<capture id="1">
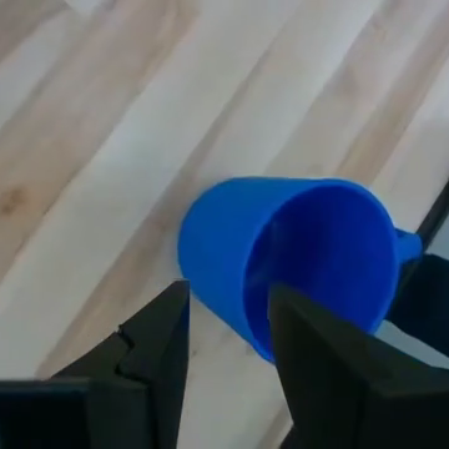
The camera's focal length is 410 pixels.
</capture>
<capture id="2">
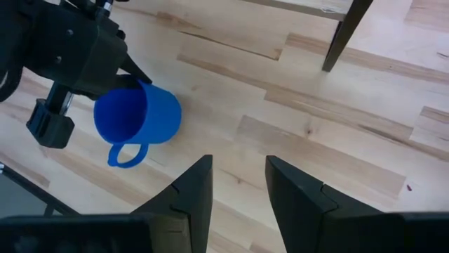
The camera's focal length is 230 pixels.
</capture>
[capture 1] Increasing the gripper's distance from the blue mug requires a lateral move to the left.
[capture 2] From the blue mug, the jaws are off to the right as seen in the photo.
